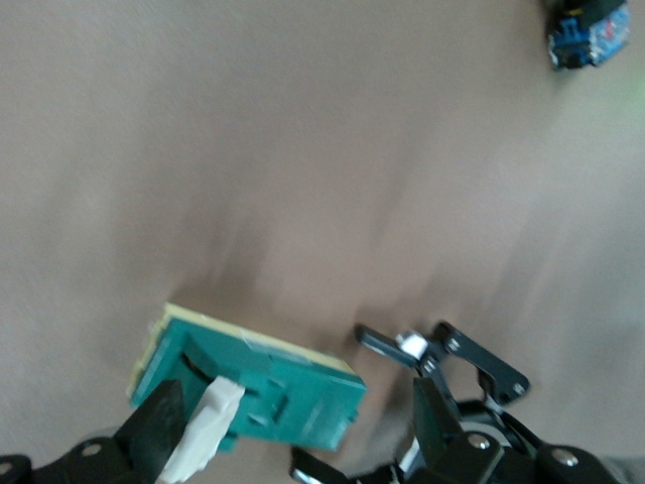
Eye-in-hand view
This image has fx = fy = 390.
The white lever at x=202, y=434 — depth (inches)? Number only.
5.5
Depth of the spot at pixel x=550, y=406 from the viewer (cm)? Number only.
37.2
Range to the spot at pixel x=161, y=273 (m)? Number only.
0.191
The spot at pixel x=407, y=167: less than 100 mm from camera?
No.
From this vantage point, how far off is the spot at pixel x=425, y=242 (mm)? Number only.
258
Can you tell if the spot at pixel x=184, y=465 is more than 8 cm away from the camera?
Yes.
